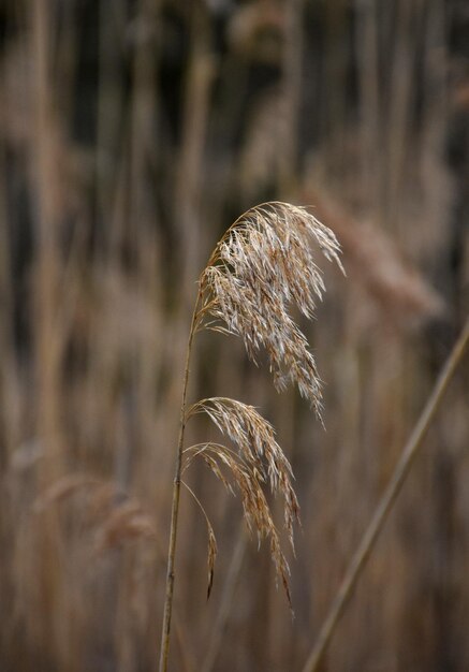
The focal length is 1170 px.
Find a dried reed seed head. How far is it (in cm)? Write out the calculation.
Pixel: (270, 289)
Endpoints: (262, 205), (279, 388)
Size in the image = √((279 - 262)² + (388 - 205)²) = 184 px
True size ≈ 14.0 cm
Distance = focal length · true size / size in the image = 1170 · 14.0 / 184 = 89.0 cm
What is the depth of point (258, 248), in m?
0.894
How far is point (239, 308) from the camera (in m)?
0.897
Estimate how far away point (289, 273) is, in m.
0.915
